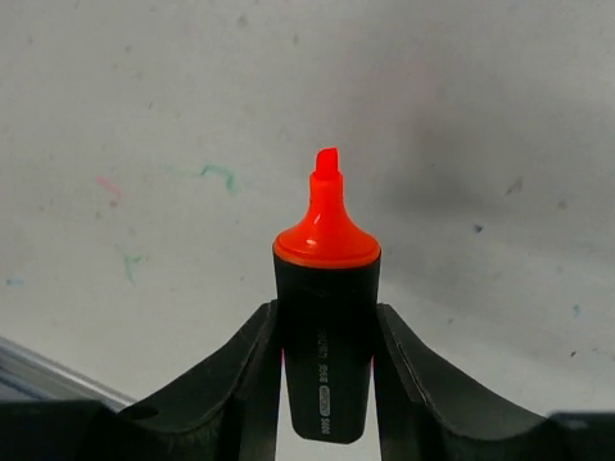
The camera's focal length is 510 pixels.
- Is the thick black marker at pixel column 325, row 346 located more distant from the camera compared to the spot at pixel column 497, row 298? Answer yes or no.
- no
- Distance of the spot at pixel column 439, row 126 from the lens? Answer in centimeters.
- around 15 centimeters
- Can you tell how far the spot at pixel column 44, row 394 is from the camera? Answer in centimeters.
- around 41 centimeters
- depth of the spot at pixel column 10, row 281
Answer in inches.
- around 12 inches
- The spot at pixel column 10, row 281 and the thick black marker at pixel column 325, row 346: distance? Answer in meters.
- around 0.26 meters
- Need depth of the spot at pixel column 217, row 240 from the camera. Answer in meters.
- around 0.22 meters
